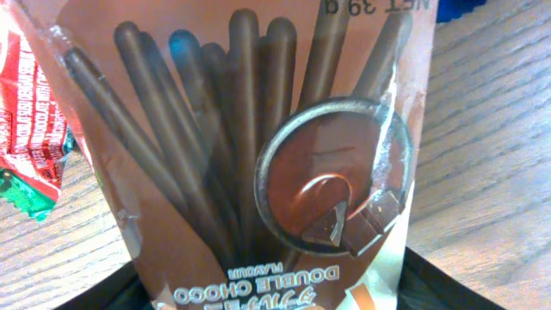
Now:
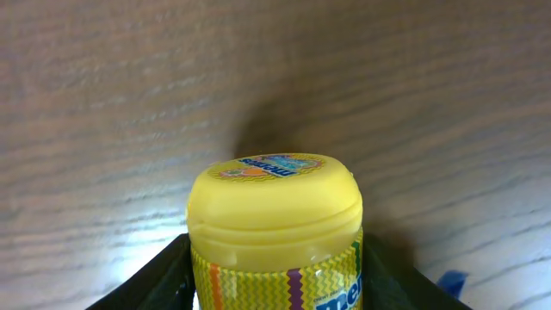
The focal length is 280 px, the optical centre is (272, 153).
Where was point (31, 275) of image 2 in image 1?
out of view
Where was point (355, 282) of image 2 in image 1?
moved
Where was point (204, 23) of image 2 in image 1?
out of view
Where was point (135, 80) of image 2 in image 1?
out of view
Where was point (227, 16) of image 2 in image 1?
out of view
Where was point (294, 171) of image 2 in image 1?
out of view
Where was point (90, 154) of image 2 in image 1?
out of view
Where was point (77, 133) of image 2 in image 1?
out of view
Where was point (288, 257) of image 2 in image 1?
out of view
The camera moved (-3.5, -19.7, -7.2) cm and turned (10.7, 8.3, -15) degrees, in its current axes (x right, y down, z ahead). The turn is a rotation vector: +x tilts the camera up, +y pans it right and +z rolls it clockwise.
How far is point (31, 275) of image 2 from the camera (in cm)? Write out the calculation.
Same point in image 1: out of view, so can't triangulate
Estimated depth ~ 13.2 cm
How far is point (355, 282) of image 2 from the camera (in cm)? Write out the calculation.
Same point in image 1: it moved, so can't triangulate
Estimated depth ~ 8.0 cm
